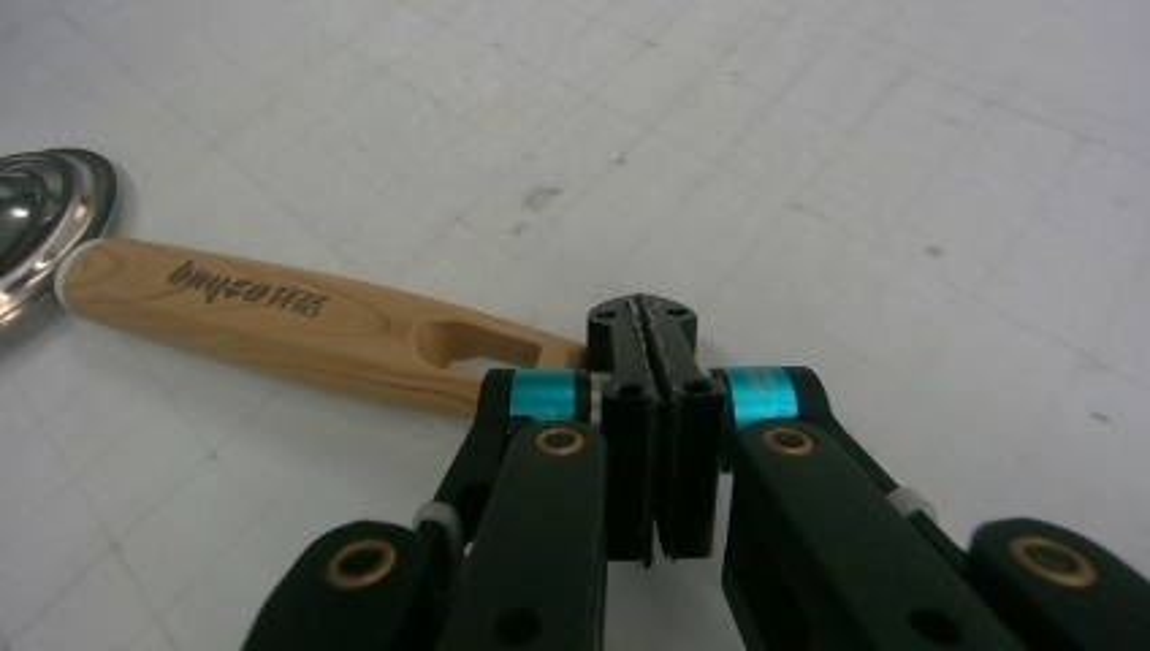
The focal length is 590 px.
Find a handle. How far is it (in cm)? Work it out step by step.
Location: (272, 318)
Edges: (306, 379), (332, 277)
Apparent size = sqrt((332 - 306)^2 + (379 - 277)^2) = 105 px
True size ≈ 2.2 cm
Distance from the camera = focal length * true size / apparent size = 590 * 2.2 / 105 = 12.4 cm
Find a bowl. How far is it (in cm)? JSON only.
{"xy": [42, 215], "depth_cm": 15.3}
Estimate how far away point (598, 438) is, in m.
0.069
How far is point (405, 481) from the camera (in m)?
0.111
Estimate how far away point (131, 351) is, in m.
0.136
